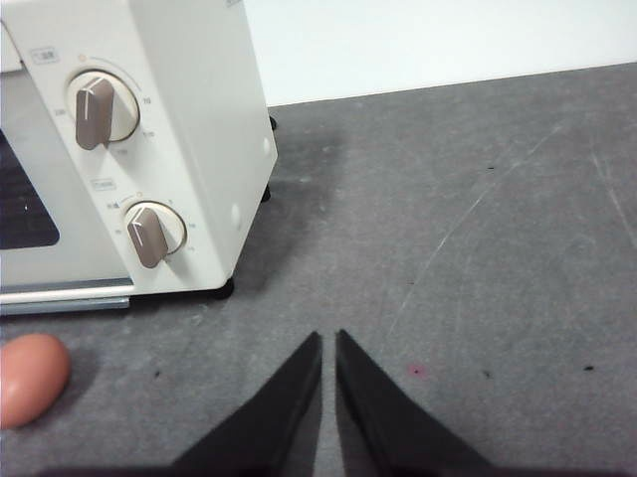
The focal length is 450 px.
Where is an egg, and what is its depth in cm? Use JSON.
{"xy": [34, 360], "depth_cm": 25.7}
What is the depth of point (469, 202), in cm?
39.5
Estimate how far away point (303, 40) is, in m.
0.654
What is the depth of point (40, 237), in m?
0.286
